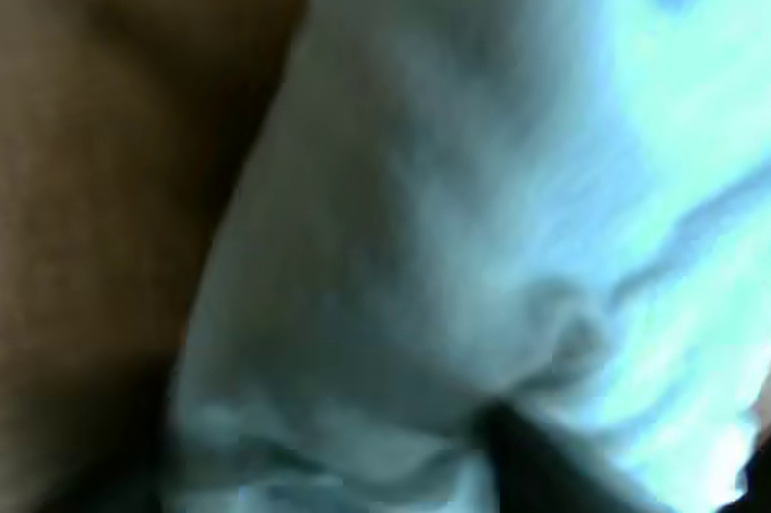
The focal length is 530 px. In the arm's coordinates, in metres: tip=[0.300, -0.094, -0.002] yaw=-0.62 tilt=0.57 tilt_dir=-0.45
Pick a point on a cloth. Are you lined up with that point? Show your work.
Cloth: at (551, 178)
Where the gripper would land: (339, 410)
Offset right in the image ≈ 0.053 m
Offset up in the image ≈ 0.034 m
Image right, in the arm's axes = (cos(yaw), sin(yaw)) = (cos(-0.62), sin(-0.62)) = (0.814, -0.581)
Image up, in the arm's axes = (-sin(yaw), cos(yaw)) = (0.581, 0.814)
Move = offset right * image right + offset up * image up = 0.053 * (0.814, -0.581) + 0.034 * (0.581, 0.814) = (0.063, -0.003) m
New position = tip + move = (0.300, -0.094) + (0.063, -0.003) = (0.363, -0.097) m
Length of the move = sqrt(0.063^2 + (-0.003)^2) = 0.063 m
Lined up (within 0.02 m)? 0.063 >= 0.02, so no
